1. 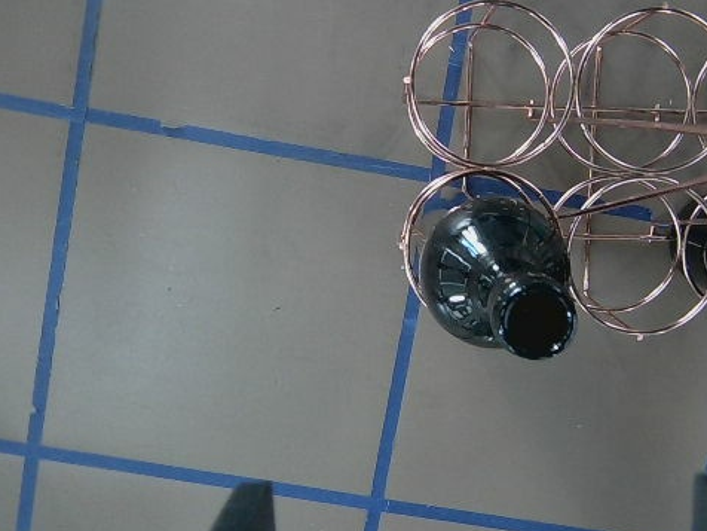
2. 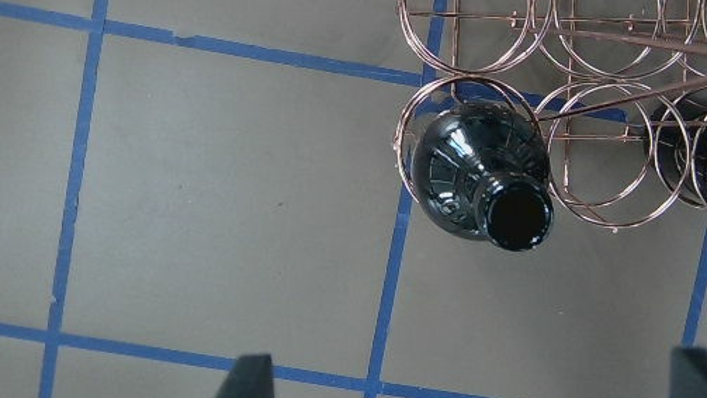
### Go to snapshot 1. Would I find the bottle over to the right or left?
Right

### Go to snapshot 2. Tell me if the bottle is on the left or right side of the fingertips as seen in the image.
Right

